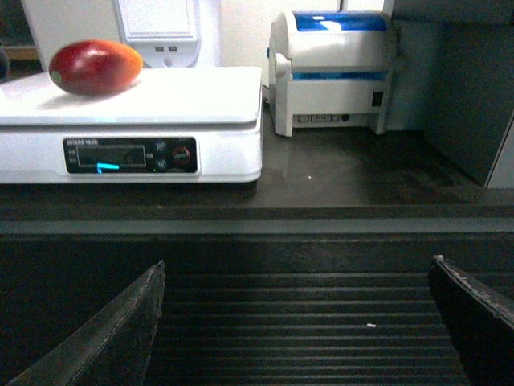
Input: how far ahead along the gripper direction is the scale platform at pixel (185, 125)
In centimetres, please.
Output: 23.0 cm.
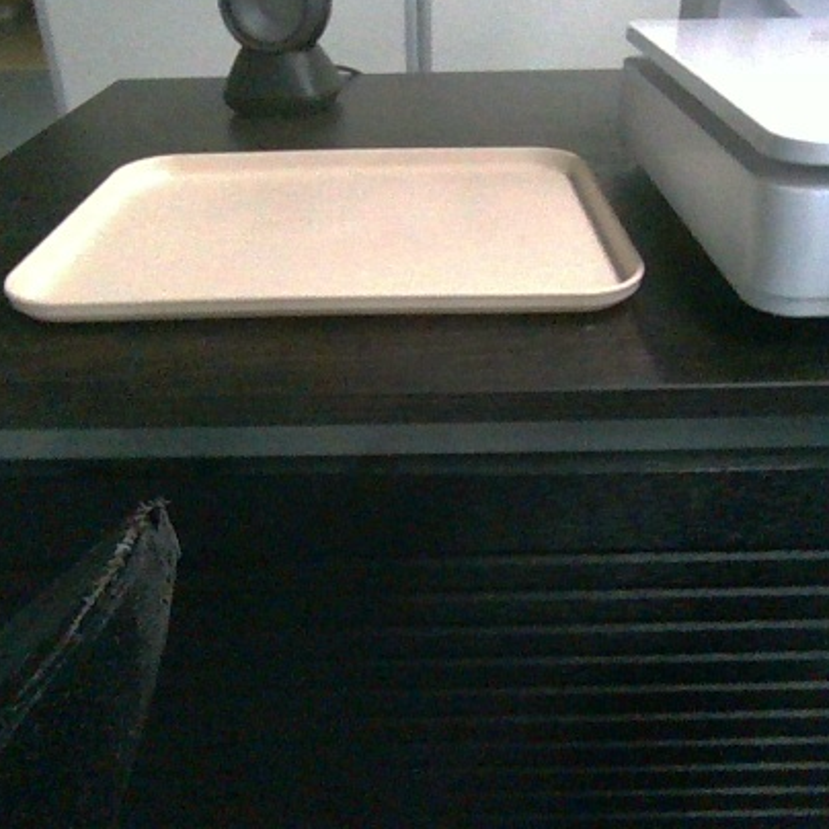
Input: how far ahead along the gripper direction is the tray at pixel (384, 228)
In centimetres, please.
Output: 36.6 cm.
